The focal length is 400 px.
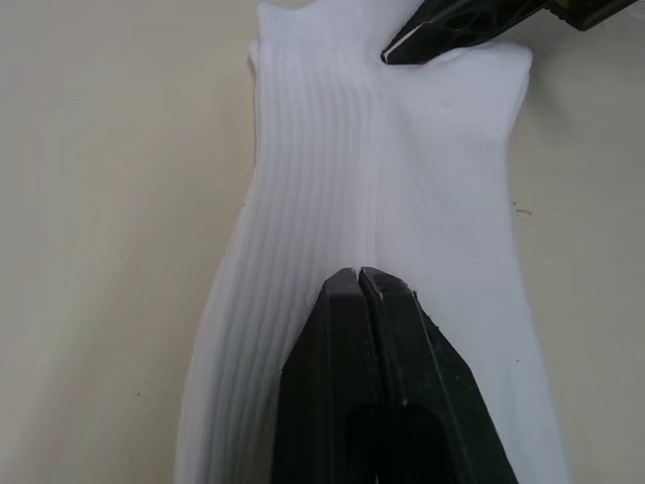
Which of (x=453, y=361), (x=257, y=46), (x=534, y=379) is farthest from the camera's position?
(x=257, y=46)

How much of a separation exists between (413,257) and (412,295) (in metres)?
0.033

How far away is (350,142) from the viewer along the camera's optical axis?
11.6 cm

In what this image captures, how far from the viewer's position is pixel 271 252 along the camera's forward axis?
0.093m

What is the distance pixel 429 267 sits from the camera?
10.5 centimetres

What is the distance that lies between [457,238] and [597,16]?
0.335 ft

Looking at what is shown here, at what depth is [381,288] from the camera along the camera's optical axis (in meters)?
0.075

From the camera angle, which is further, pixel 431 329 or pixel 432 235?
pixel 432 235

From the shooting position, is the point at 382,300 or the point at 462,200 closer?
the point at 382,300

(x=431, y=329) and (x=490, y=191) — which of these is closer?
(x=431, y=329)

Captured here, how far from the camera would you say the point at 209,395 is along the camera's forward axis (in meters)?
0.073

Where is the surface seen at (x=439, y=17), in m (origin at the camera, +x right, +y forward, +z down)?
(0.041, 0.137, -0.078)

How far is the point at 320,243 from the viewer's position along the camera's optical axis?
3.91 inches

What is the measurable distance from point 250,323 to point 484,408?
45 mm

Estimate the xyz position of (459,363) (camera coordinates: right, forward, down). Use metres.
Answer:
(0.022, 0.064, 0.020)

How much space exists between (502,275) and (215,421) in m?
0.082

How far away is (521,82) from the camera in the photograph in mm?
146

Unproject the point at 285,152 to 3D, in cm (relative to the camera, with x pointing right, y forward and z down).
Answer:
(-1.0, 11.1, -2.5)

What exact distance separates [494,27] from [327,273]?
0.116 m

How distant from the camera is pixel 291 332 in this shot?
0.082 metres

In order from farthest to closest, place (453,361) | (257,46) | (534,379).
1. (257,46)
2. (534,379)
3. (453,361)

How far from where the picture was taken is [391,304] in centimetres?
7.1
